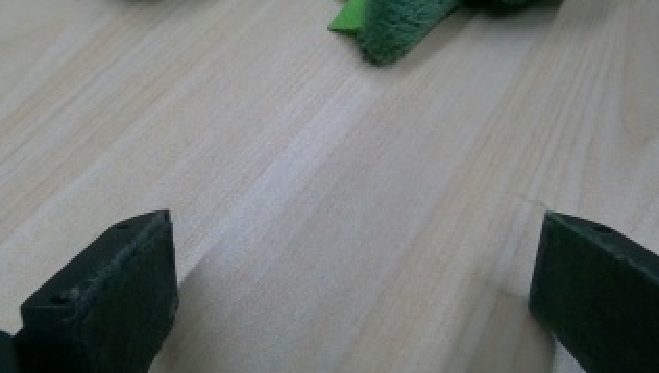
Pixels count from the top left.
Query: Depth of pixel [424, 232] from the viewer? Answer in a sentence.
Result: From the viewpoint of this photo, pixel [424, 232] is 112 mm away.
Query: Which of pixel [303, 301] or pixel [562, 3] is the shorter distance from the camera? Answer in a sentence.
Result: Between pixel [562, 3] and pixel [303, 301], the nearer to the camera turns out to be pixel [303, 301].
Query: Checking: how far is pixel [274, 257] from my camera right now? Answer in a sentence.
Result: By my estimate, pixel [274, 257] is 107 mm from the camera.
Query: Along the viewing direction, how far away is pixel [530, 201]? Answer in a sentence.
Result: Pixel [530, 201] lies at roughly 117 mm from the camera.
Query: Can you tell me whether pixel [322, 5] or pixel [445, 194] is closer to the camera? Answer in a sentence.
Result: Comparing pixel [322, 5] and pixel [445, 194], the smaller distance from the camera belongs to pixel [445, 194].
